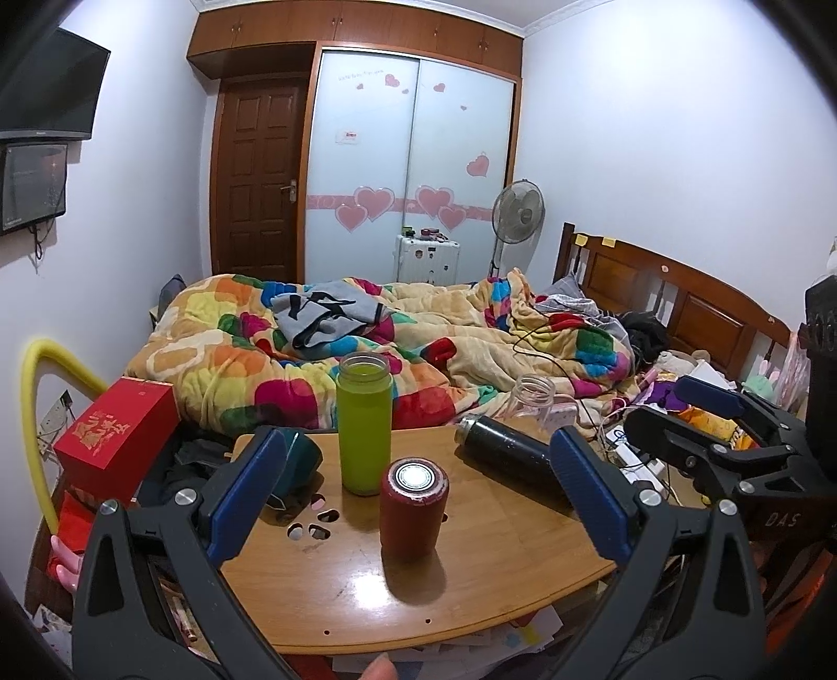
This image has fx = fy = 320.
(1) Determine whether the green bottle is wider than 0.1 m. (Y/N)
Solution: N
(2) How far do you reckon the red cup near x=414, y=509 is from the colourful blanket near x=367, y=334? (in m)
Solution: 0.721
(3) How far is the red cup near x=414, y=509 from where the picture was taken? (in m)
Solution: 0.241
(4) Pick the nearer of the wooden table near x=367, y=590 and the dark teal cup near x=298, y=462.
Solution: wooden table
